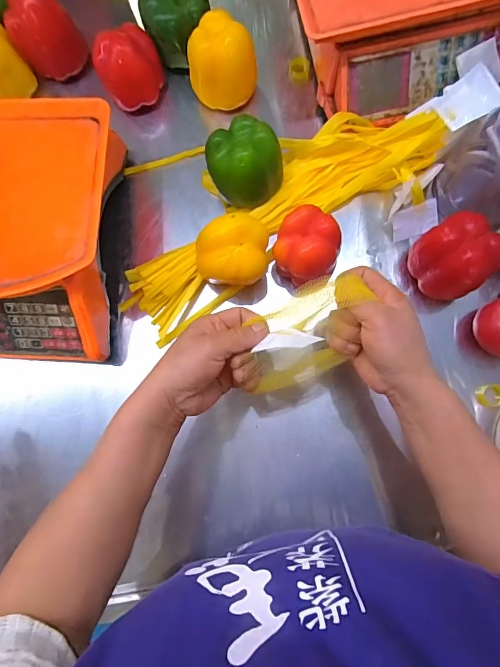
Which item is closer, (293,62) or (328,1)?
(328,1)

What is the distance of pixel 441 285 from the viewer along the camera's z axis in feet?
1.445

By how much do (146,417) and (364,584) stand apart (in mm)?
204

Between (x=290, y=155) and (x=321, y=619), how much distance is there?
0.492 metres

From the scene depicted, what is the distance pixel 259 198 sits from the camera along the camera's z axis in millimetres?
472

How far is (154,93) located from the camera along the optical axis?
53.0 centimetres

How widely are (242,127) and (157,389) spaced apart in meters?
0.317

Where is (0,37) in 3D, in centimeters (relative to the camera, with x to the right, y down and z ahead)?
(-32.7, -38.9, 49.6)

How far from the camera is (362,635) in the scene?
0.637ft

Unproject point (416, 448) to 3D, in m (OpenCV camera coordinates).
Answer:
(0.150, 0.104, 0.347)

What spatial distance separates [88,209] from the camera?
400 mm

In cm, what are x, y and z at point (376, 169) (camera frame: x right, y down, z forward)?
(15.5, -20.2, 47.0)

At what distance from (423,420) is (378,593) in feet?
0.524

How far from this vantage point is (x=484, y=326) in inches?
17.59

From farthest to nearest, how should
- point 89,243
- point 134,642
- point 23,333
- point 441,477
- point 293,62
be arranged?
point 293,62, point 23,333, point 89,243, point 441,477, point 134,642

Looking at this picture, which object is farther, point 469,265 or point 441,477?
point 469,265

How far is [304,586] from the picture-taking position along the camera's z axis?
22.8 centimetres

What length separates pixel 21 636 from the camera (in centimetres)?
26.4

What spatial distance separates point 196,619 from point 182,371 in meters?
0.176

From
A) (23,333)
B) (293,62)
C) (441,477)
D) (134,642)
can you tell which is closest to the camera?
(134,642)

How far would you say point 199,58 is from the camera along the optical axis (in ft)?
1.554

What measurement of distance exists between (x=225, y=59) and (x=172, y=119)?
0.147 meters

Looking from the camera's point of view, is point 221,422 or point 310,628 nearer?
point 310,628
